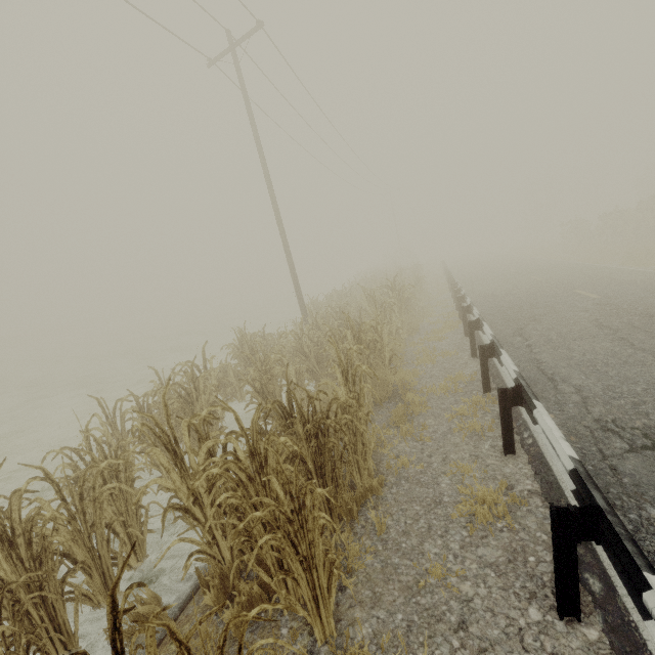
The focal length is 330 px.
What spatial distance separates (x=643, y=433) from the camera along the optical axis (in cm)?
385

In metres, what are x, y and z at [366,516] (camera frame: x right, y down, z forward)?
(0.44, 2.13, 3.70)

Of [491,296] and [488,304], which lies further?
[491,296]

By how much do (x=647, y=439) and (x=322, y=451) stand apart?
3703mm

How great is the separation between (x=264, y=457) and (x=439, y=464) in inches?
107

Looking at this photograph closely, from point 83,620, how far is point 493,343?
6679 mm

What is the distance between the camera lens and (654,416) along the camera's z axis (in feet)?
13.5

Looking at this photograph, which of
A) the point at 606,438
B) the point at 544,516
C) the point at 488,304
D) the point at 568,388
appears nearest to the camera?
the point at 544,516

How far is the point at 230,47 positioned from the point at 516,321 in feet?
47.4

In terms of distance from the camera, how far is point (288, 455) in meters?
4.01

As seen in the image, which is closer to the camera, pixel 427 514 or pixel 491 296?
pixel 427 514

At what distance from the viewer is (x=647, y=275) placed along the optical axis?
1246 centimetres

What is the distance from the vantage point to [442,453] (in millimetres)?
4535

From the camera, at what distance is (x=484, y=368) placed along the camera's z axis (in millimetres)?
5898

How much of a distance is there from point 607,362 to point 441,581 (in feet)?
17.0

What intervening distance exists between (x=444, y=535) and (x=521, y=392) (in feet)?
6.20

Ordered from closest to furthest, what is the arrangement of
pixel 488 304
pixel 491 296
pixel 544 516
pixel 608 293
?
1. pixel 544 516
2. pixel 608 293
3. pixel 488 304
4. pixel 491 296

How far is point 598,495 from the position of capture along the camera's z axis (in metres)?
2.17

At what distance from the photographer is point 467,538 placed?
10.4 ft

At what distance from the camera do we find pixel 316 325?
9742mm

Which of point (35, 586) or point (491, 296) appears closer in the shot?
point (35, 586)
